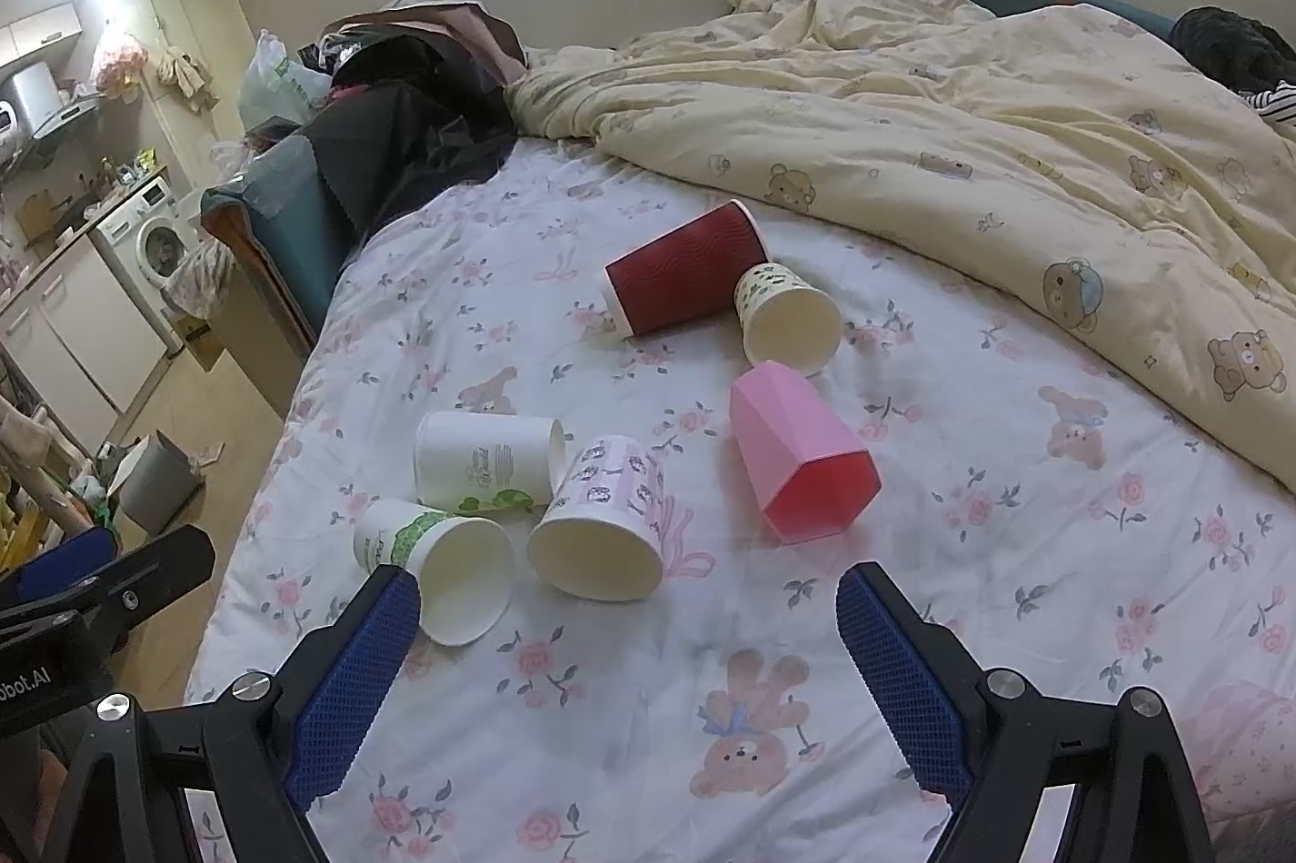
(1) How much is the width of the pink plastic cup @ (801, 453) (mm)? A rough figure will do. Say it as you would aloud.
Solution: fifty-eight millimetres
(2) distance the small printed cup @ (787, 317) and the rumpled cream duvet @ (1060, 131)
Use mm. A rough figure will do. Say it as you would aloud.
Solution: four hundred forty-seven millimetres
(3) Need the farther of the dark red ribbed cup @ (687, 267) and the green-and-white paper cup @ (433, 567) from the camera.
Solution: the dark red ribbed cup
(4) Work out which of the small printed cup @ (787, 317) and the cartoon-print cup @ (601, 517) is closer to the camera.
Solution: the cartoon-print cup
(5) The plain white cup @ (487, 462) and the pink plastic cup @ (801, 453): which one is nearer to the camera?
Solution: the pink plastic cup
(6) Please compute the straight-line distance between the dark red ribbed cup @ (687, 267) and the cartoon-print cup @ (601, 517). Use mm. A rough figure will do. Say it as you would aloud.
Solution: two hundred thirty-one millimetres
